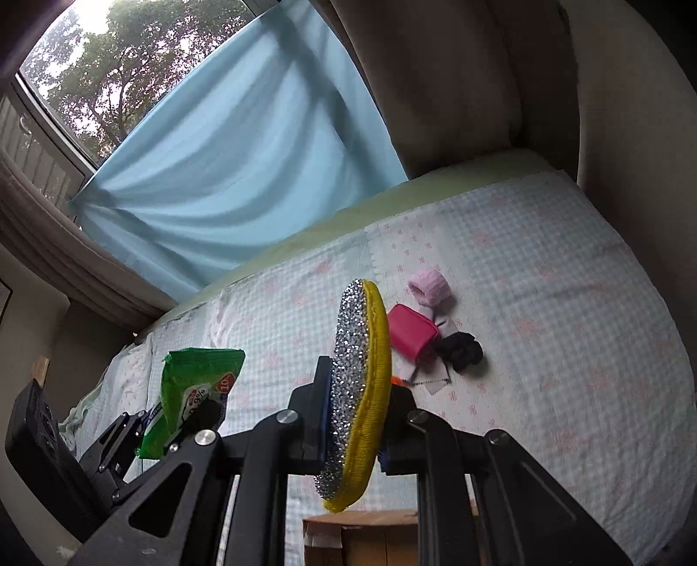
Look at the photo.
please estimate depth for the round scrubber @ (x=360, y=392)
About 83mm
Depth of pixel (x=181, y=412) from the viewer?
About 131mm
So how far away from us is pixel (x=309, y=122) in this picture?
About 685mm
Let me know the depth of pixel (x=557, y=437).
About 258mm
